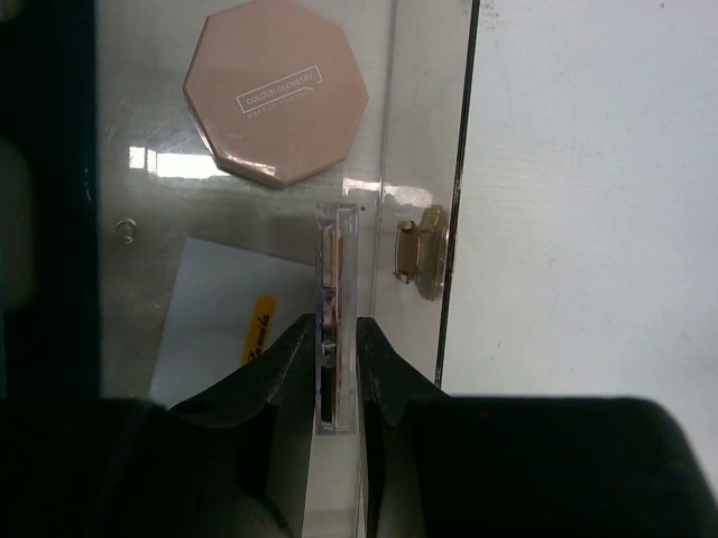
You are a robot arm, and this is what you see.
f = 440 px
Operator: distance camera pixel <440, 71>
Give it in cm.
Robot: 20.7
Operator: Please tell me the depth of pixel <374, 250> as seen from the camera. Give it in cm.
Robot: 21.2
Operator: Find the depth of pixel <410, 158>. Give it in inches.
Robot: 8.3
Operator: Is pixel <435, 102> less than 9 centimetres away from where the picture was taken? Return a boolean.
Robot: false
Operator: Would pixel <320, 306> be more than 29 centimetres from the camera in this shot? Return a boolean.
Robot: false
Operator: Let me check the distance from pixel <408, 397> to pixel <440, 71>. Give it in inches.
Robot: 7.0
